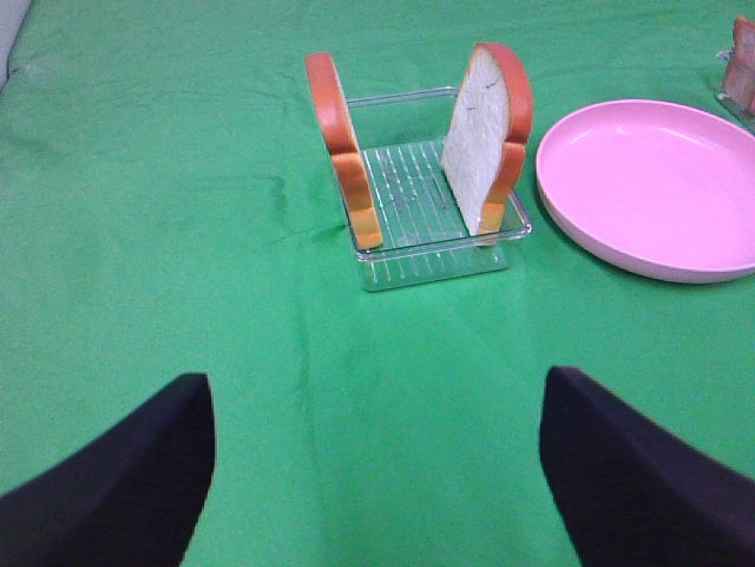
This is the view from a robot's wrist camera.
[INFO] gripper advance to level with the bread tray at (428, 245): 28.8 centimetres
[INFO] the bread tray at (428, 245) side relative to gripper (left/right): right
